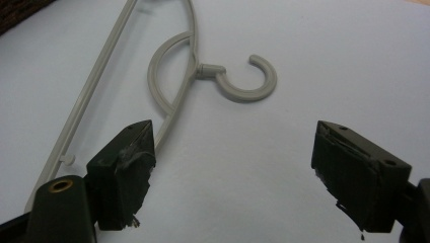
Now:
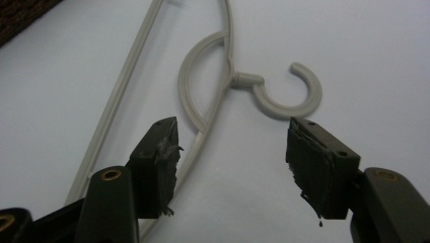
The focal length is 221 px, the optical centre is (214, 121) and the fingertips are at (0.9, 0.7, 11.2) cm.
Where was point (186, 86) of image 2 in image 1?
[155, 80]
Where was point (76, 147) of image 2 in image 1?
[47, 139]
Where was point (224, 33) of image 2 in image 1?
[189, 33]
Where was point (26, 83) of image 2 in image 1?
out of view
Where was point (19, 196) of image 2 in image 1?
out of view
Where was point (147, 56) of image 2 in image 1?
[118, 56]
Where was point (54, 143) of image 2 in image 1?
[24, 137]
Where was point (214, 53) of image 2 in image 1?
[181, 51]
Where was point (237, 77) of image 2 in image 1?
[201, 68]
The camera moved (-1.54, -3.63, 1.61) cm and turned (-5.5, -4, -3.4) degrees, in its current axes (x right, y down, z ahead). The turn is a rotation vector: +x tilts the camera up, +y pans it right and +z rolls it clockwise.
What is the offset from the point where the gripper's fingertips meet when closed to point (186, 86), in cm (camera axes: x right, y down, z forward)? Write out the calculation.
Match in image 1: (155, 80)
Lens distortion: small
With the camera's turn undone = (155, 80) rotated by (5.5, 4, 3.4) degrees = (173, 55)
Shift in y = 55 − 86 = -31 px
Pixels from centre = 55 − 121 = -66 px
Depth = (focal length × move down − pixels from centre × move ahead) ÷ shift = (221 × (-3.63) − (-66) × 1.61) ÷ (-31) = (-802.23 − (-106.26)) ÷ (-31) = -695.97 ÷ (-31) = 22.5 cm
Right of the camera = (x − centre x) × depth ÷ focal length = (186 − 214) × 22.5 ÷ 221 = -2.9 cm
Down from the camera = (y − centre y) × depth ÷ focal length = (86 − 121) × 22.5 ÷ 221 = -3.6 cm
From the fingertips = (right, down, depth) − fingertips = (-2.9, -3.6, 22.5) − (0.9, 0.7, 11.2) = (-3.8, -4.3, 11.3) cm
Between the fingers? no
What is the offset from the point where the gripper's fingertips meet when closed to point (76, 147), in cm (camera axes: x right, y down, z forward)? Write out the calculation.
Match in image 1: (47, 139)
Lens distortion: small
With the camera's turn undone = (47, 139) rotated by (5.5, 4, 3.4) degrees = (70, 108)
Shift in y = 108 − 147 = -39 px
Pixels from centre = 108 − 121 = -13 px
Depth = (focal length × move down − pixels from centre × move ahead) ÷ shift = (221 × (-3.63) − (-13) × 1.61) ÷ (-39) = (-802.23 − (-20.93)) ÷ (-39) = -781.3 ÷ (-39) = 20.0 cm
Right of the camera = (x − centre x) × depth ÷ focal length = (76 − 214) × 20.0 ÷ 221 = -12.5 cm
Down from the camera = (y − centre y) × depth ÷ focal length = (147 − 121) × 20.0 ÷ 221 = 2.4 cm
From the fingertips = (right, down, depth) − fingertips = (-12.5, 2.4, 20.0) − (0.9, 0.7, 11.2) = (-13.4, 1.7, 8.8) cm
Between the fingers? no
